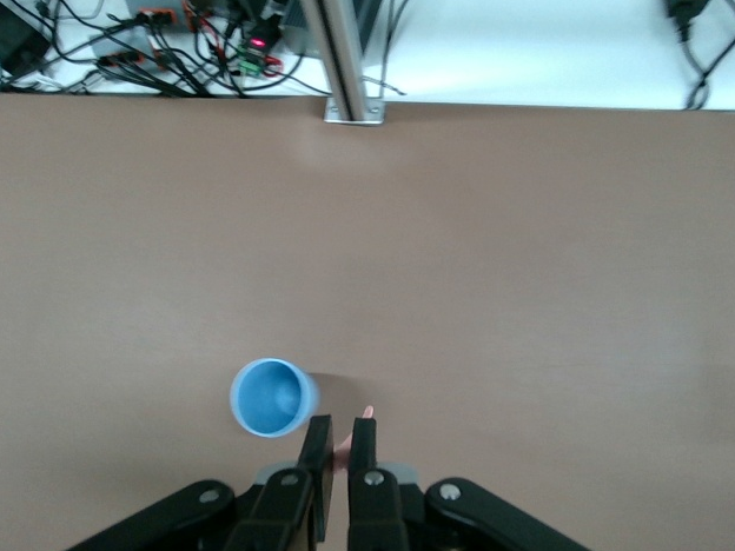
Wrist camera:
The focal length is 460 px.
Operator: Tell me the distance from the viewpoint to the point at 616,523. Use m.
Robot: about 0.488 m
Operator: Please tell me the depth of the point at 554,399 as seen from the camera. Use m.
Robot: about 0.527 m
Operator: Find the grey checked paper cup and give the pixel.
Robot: There isn't a grey checked paper cup in this view.
Operator: How far is the blue cup from where the picture was taken in m?
Robot: about 0.534 m
